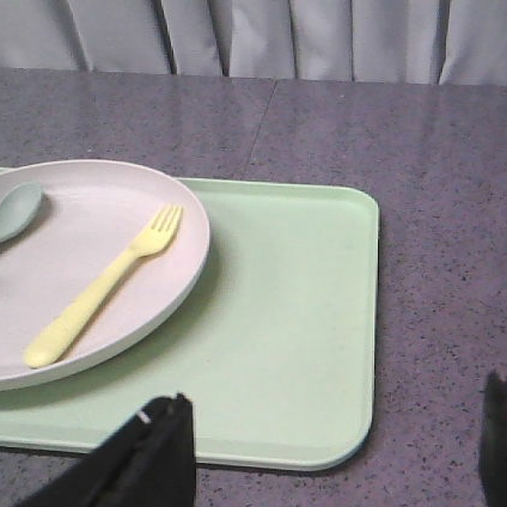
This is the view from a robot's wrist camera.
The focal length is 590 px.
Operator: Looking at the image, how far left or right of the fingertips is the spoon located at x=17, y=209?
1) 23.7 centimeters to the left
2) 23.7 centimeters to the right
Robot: 1) 23.7 centimeters to the left
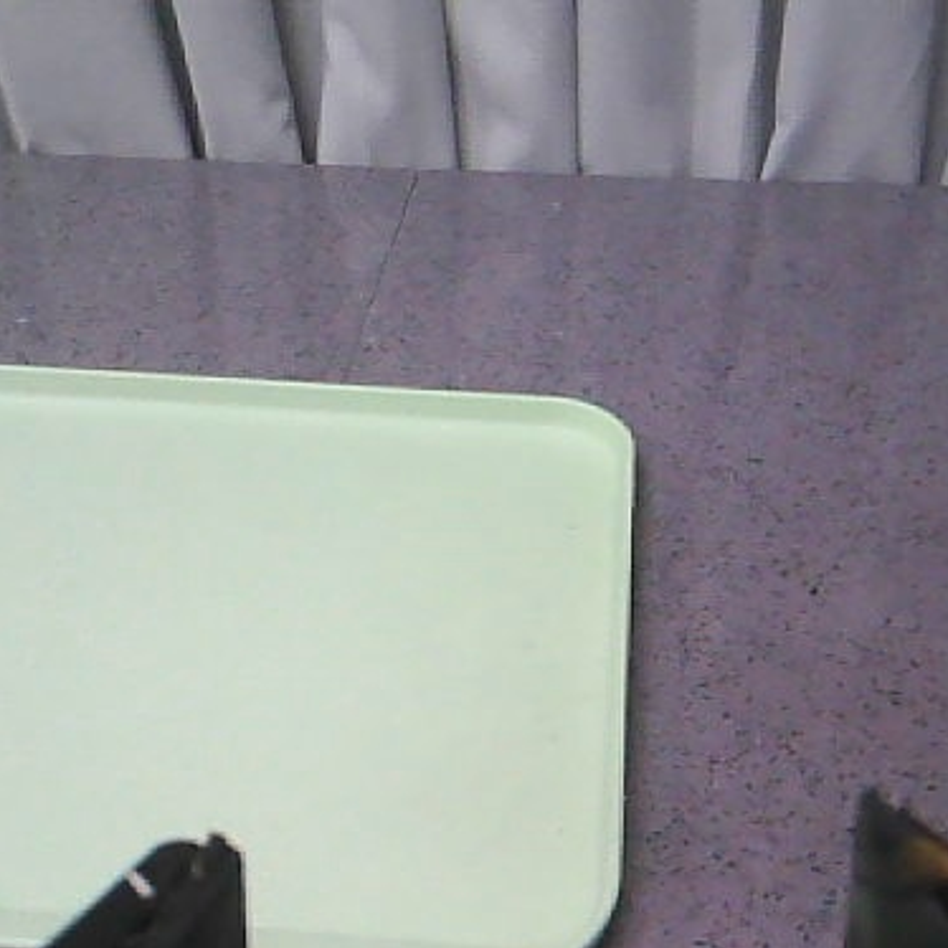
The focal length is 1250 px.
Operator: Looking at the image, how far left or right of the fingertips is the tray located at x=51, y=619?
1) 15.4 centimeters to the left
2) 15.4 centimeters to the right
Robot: 1) 15.4 centimeters to the left
